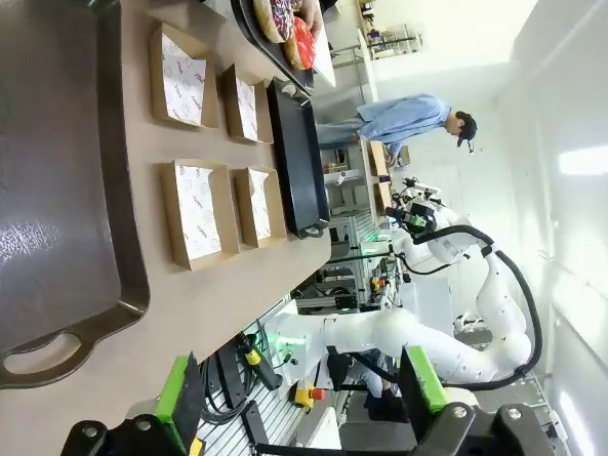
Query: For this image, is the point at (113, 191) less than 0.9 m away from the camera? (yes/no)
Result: yes
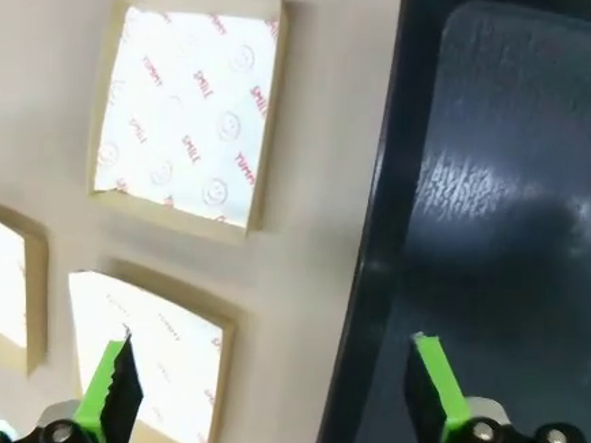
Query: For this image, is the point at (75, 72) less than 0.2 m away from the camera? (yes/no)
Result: no
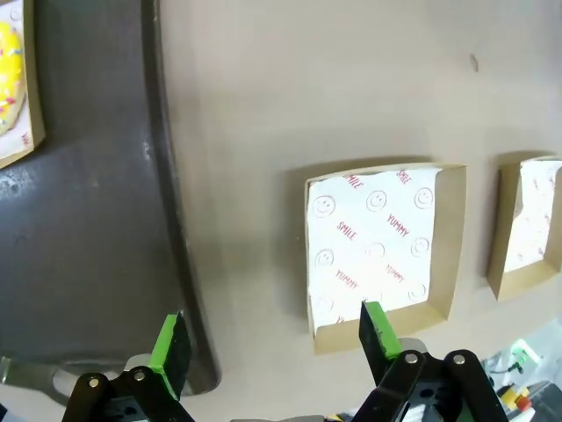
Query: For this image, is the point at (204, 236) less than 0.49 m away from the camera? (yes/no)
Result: yes
